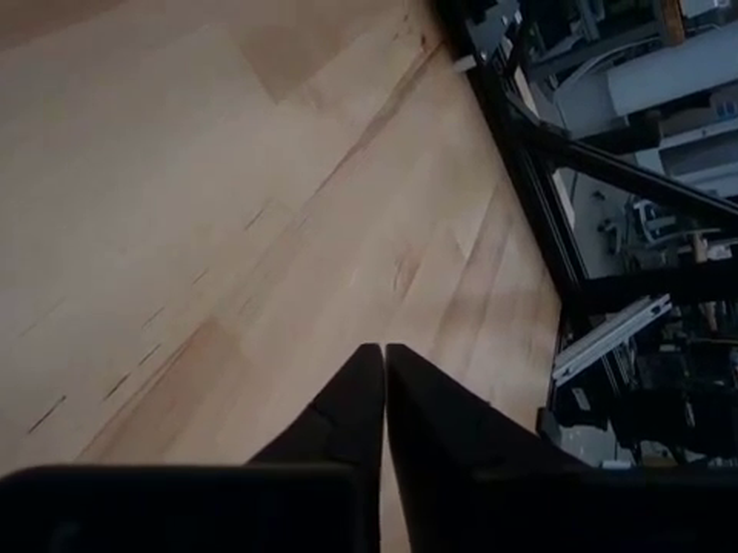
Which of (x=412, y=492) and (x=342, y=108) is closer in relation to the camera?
(x=412, y=492)

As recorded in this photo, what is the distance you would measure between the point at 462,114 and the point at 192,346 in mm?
338

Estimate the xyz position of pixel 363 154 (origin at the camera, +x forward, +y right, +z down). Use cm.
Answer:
(30.0, -0.4, -7.3)

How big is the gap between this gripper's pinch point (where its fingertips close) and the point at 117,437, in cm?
10.0

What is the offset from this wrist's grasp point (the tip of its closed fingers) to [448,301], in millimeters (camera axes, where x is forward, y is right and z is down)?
(248, 52, -2)

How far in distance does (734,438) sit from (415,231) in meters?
0.543

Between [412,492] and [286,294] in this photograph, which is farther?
[286,294]

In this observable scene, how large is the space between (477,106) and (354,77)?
20.3 cm

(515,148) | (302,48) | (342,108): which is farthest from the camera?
(515,148)

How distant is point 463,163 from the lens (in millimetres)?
423

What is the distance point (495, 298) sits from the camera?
0.432 meters

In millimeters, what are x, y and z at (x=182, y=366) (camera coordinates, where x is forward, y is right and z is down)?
(177, -68, 33)

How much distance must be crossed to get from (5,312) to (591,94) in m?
5.036

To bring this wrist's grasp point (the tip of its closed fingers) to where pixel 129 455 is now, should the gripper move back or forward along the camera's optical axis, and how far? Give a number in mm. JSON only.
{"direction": "forward", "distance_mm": 46}

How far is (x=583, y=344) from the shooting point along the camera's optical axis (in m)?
0.536

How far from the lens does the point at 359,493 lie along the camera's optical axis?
34 mm

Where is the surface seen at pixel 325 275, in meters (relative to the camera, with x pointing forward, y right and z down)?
(0.252, -0.023, 0.000)

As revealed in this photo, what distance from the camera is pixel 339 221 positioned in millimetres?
269

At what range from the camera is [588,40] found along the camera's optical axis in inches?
79.01

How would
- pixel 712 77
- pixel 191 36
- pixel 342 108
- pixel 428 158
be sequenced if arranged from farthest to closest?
1. pixel 712 77
2. pixel 428 158
3. pixel 342 108
4. pixel 191 36

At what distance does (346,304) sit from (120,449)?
0.134 metres

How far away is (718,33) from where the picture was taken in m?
4.137

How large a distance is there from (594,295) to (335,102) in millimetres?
417

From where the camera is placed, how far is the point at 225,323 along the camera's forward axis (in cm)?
19.6

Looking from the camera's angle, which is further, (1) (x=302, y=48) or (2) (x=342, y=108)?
(2) (x=342, y=108)

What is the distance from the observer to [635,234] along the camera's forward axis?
4.255 meters

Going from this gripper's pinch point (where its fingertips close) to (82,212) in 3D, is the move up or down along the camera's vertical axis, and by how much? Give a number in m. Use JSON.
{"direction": "up", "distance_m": 0.041}
